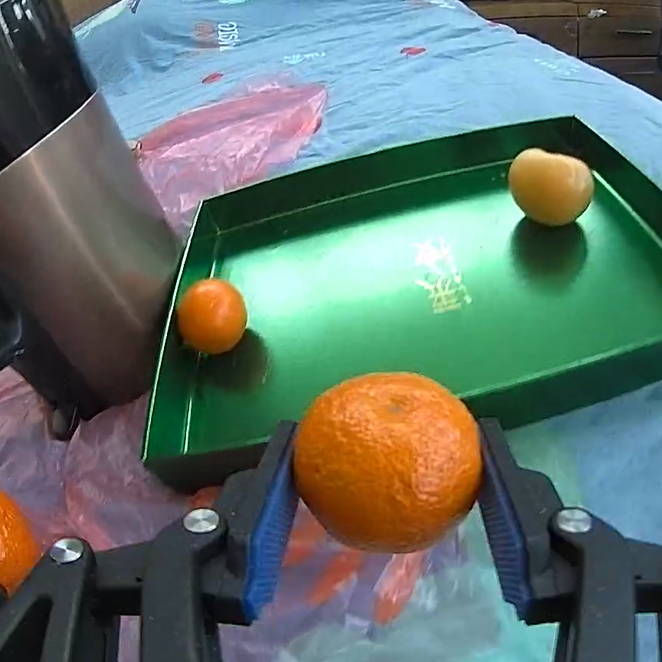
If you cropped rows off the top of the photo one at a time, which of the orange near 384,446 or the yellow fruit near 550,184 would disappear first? the yellow fruit
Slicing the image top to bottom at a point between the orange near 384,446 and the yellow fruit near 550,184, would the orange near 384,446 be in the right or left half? left
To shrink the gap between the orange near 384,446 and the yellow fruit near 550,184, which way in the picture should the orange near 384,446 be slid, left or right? right
